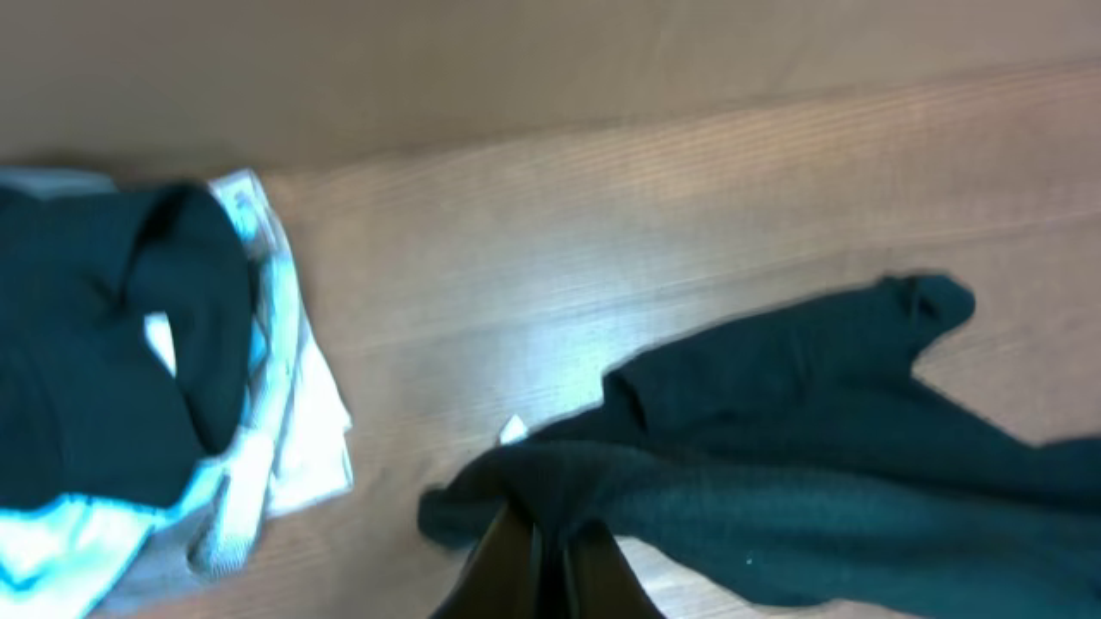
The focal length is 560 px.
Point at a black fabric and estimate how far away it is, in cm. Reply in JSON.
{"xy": [112, 257], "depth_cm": 29.0}
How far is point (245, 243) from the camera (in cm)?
35.1
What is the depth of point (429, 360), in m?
0.438
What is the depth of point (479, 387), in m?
0.436
